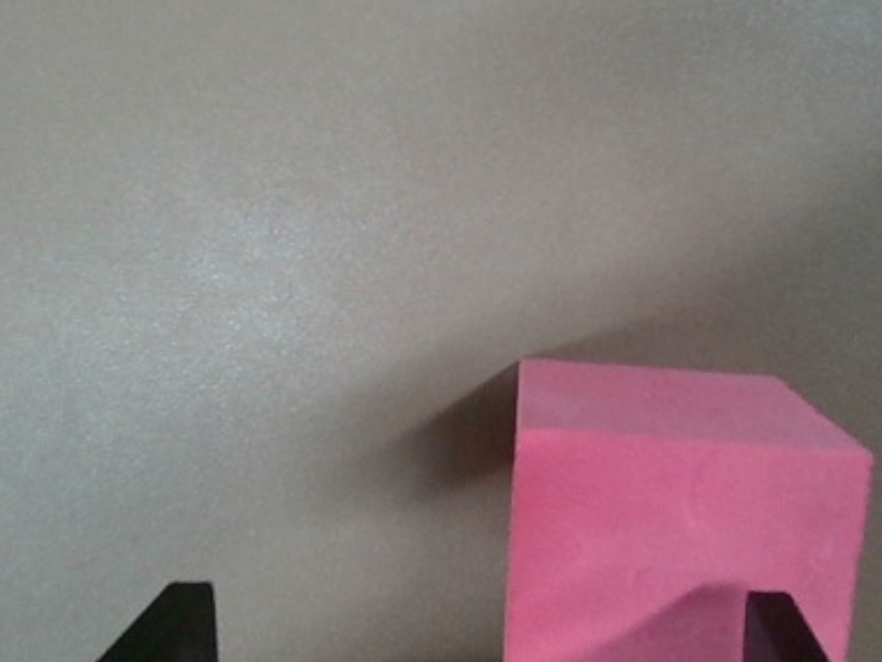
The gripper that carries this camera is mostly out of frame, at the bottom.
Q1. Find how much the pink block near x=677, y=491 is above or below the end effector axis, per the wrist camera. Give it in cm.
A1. Around 3.1 cm up, I think.

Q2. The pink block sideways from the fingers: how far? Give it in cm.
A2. 3.4 cm to the right.

